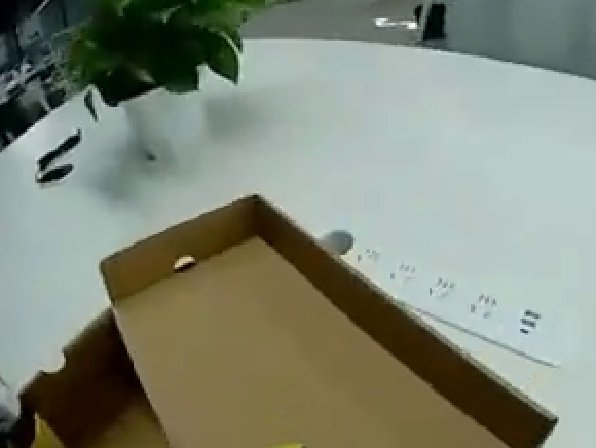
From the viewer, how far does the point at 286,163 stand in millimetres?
609

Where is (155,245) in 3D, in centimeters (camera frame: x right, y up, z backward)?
(-11.7, -1.4, -33.6)

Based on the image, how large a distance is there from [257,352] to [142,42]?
533 mm

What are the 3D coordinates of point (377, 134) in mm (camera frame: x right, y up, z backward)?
(110, 129, -612)

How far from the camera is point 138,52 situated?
604 mm

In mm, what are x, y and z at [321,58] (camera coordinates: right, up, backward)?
(33, 380, -960)

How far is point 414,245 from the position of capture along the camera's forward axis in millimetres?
420

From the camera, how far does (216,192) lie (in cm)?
59.8

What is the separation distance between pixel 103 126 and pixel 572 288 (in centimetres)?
108.5

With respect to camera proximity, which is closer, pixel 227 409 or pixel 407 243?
pixel 227 409

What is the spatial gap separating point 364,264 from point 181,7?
1.599ft

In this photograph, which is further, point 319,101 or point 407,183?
point 319,101

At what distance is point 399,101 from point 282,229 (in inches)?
17.12

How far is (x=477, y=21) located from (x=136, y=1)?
0.722 m

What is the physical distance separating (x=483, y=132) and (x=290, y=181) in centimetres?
27.5

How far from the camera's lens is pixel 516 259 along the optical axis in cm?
36.8

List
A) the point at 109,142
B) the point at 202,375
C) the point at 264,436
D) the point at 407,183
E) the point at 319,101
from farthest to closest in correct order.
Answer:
the point at 109,142 → the point at 319,101 → the point at 407,183 → the point at 202,375 → the point at 264,436

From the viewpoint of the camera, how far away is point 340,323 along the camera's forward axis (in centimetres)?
28.7

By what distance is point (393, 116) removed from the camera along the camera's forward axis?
647mm

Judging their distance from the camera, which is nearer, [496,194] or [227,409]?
[227,409]

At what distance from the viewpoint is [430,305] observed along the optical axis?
1.178 feet

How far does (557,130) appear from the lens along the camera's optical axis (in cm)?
52.5

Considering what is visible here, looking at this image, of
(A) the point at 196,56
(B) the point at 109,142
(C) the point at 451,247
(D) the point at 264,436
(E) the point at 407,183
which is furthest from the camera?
(B) the point at 109,142
